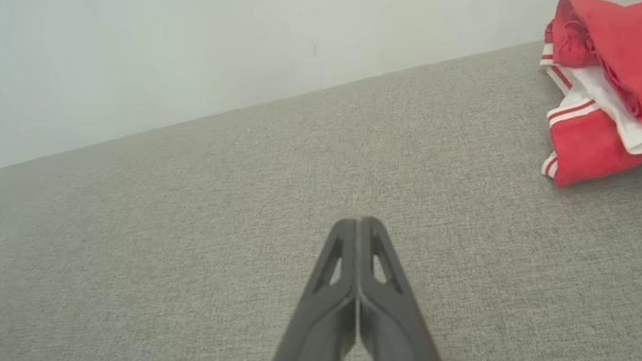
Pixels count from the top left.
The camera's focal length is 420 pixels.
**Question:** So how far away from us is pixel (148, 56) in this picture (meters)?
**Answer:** That's 0.640m.

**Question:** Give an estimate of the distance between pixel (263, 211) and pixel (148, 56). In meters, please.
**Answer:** approx 0.454m

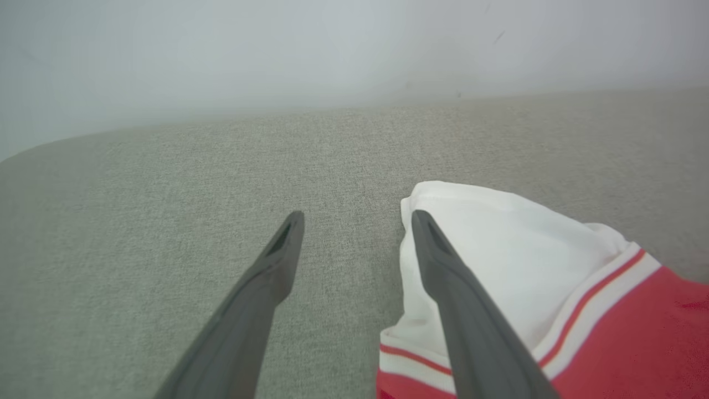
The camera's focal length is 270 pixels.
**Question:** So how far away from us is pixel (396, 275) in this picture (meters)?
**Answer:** That's 0.156m.

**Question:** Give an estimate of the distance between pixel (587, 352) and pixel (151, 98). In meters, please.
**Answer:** approx 0.521m

